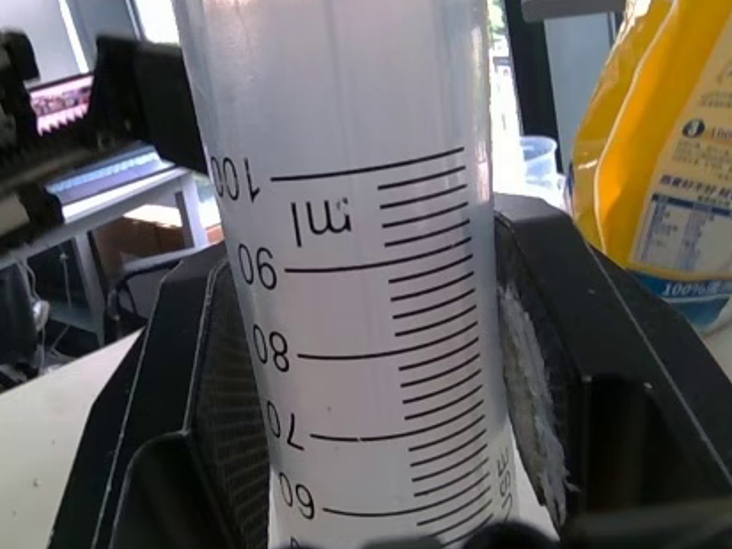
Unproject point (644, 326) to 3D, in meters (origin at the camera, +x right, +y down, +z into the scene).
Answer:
(0.026, 0.005, 0.069)

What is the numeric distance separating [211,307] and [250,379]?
0.043 feet

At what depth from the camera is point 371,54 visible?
0.070m

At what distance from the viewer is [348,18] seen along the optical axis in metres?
0.069

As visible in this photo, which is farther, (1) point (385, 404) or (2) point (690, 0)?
(2) point (690, 0)

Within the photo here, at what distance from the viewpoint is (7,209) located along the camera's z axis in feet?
0.460

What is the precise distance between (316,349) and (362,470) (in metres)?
0.017

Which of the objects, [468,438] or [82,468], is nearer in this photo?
[82,468]

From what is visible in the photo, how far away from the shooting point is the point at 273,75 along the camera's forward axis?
0.071m

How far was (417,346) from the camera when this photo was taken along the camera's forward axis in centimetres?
8.0

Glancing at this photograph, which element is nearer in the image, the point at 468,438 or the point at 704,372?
the point at 704,372

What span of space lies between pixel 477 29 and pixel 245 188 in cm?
3.1

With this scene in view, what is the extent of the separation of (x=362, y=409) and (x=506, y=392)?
0.021 metres

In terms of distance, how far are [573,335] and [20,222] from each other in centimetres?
12.2

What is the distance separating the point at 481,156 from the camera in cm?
8.0

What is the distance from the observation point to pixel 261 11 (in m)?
0.069

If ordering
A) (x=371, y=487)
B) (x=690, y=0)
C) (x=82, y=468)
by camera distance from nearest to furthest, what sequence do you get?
(x=82, y=468)
(x=371, y=487)
(x=690, y=0)

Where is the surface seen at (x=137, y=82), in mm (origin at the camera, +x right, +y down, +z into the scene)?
(-53, -45, 156)

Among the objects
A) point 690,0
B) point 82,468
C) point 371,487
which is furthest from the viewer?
point 690,0

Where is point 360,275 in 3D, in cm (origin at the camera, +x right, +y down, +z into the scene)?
(-0.1, 0.0, 7.6)

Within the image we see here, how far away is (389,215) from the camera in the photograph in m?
0.074

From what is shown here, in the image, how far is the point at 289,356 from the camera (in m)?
0.081
